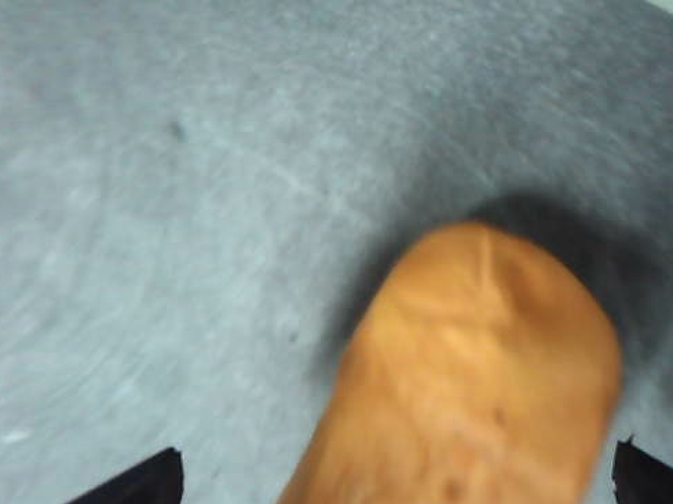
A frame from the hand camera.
Say the depth of the potato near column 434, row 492. Round it. -> Around 4 in.
